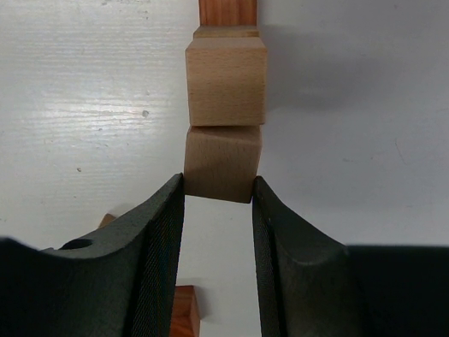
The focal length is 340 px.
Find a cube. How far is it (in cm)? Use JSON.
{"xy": [226, 66], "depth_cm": 12.3}
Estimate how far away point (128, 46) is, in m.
0.193
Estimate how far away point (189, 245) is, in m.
0.251
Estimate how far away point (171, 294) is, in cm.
11.6
